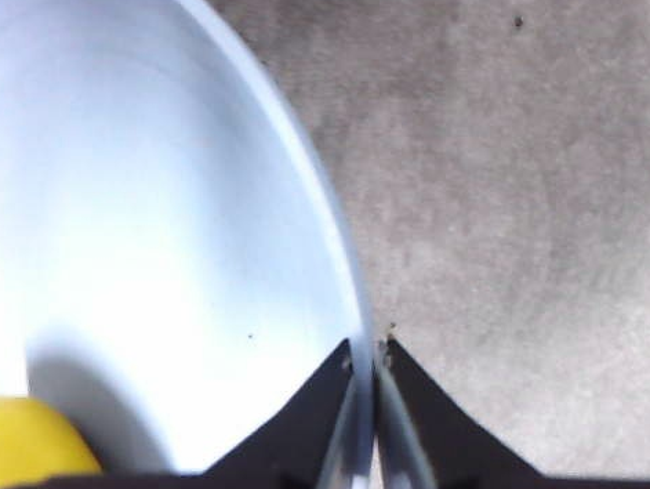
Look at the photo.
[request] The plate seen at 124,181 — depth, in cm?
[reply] ~17.6 cm
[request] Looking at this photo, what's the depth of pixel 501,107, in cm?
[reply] ~22.0 cm
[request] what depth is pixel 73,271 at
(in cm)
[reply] ~19.4 cm
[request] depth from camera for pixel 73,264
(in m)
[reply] ~0.193 m
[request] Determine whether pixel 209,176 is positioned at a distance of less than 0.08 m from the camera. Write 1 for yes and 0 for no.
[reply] 0
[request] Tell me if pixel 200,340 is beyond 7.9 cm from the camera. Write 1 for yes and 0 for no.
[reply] 1
